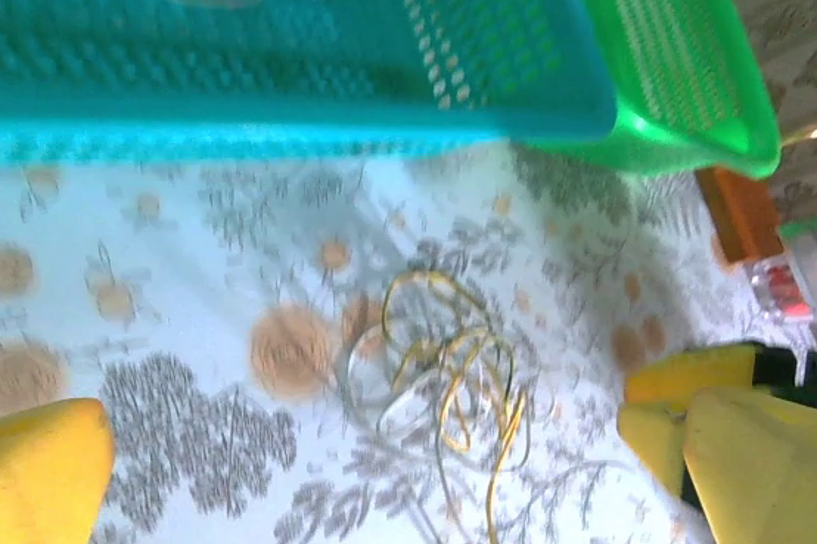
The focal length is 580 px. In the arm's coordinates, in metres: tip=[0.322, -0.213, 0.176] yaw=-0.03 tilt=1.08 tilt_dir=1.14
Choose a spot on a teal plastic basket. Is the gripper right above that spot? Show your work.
Teal plastic basket: at (450, 39)
Spot straight below the gripper: (145, 477)
Offset right in the picture ≈ 0.121 m
Offset up in the picture ≈ 0.241 m
Picture right, in the arm's axes = (cos(yaw), sin(yaw)) = (cos(-0.03), sin(-0.03)) = (1.000, -0.030)
Picture up, in the arm's axes = (-sin(yaw), cos(yaw)) = (0.030, 1.000)
Move = offset right × picture right + offset up × picture up = 0.121 × (1.000, -0.030) + 0.241 × (0.030, 1.000) = (0.128, 0.237) m
Target = tip + move = (0.322, -0.213) + (0.128, 0.237) = (0.450, 0.024) m
Distance to move = √(0.128² + 0.237²) = 0.269 m
Lined up (within 0.02 m)? 0.269 ≥ 0.02, so no
